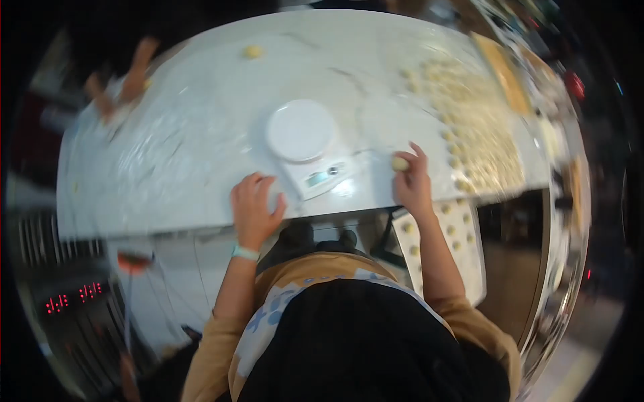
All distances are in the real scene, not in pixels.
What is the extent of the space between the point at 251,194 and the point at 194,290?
1238 mm

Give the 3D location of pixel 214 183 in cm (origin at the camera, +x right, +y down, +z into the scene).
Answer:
(-23.0, -4.5, 39.9)

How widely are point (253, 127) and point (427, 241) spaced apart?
419 millimetres

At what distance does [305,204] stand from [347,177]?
9.5 cm

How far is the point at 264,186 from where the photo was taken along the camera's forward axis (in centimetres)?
38.2

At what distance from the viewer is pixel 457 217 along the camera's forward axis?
71.2cm

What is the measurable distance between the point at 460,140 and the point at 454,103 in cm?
10.2

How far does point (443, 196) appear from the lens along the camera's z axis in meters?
0.427

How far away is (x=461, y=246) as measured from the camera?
2.367ft

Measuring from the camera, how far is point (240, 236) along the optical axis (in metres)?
0.372

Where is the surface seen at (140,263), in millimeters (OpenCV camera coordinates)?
(-1398, 449, 1079)

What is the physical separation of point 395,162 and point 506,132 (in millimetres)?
415

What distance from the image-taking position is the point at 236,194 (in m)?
0.370

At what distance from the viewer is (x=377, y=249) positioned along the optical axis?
1198 mm

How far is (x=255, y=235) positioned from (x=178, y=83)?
460mm

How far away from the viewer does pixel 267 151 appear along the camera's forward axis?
0.393 m

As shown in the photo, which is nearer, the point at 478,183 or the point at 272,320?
the point at 272,320

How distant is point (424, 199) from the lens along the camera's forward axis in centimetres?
35.5

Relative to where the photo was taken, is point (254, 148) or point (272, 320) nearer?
point (272, 320)

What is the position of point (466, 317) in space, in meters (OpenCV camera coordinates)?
(0.205, 0.160, 0.207)
